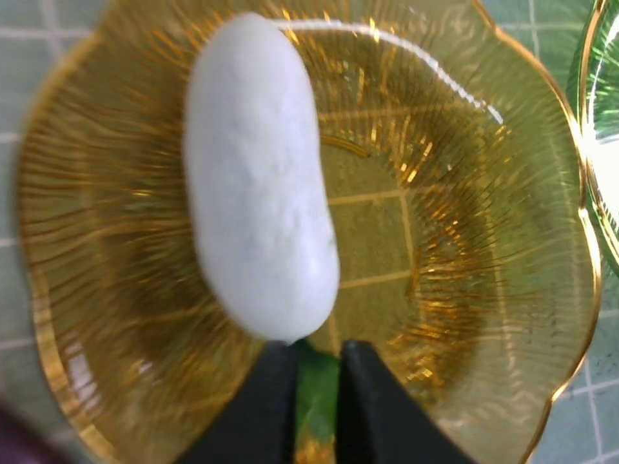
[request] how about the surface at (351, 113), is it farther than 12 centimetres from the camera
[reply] Yes
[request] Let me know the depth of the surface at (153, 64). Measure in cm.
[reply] Relative to the camera, the surface at (153, 64) sits at a depth of 22.6 centimetres.
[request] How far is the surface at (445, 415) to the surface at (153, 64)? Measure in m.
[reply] Measured point to point, the surface at (445, 415) and the surface at (153, 64) are 0.210 metres apart.
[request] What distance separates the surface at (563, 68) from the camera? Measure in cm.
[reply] The surface at (563, 68) lies at roughly 32.2 centimetres from the camera.
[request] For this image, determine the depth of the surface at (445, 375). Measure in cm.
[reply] The range from the camera to the surface at (445, 375) is 29.2 centimetres.
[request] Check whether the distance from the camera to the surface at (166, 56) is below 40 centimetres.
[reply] Yes
